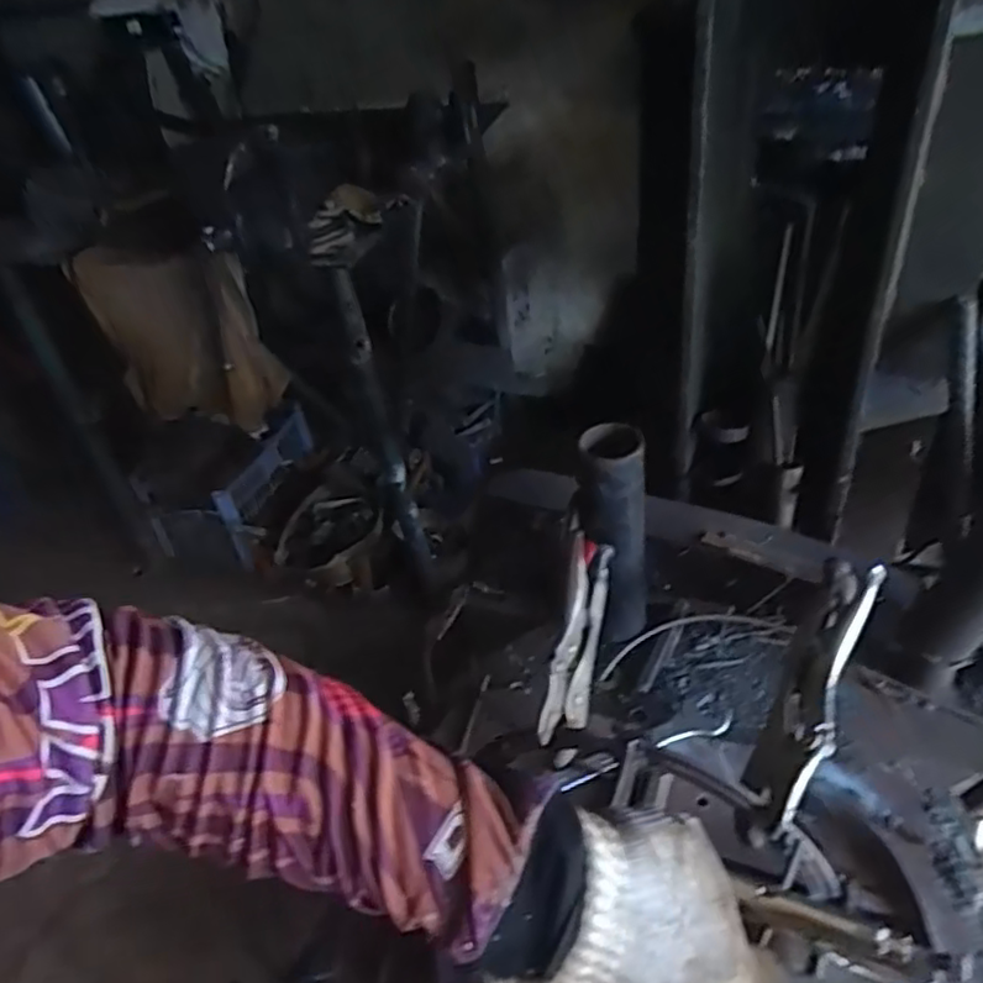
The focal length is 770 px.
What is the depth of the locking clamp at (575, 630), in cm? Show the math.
Opposite edges: (576, 516), (541, 744)
Actual size across the line of sight: about 16.5 cm
Apparent size = sqrt((576 - 541)^2 + (744 - 516)^2) = 231 px
Depth = focal length * actual size / apparent size = 770 * 16.5 / 231 = 55.0 cm
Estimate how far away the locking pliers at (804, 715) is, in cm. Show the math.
Opposite edges: (871, 566), (770, 838)
Actual size across the line of sight: about 19.0 cm
Apparent size = sqrt((871 - 770)^2 + (838 - 566)^2) = 290 px
Depth = focal length * actual size / apparent size = 770 * 19.0 / 290 = 50.4 cm
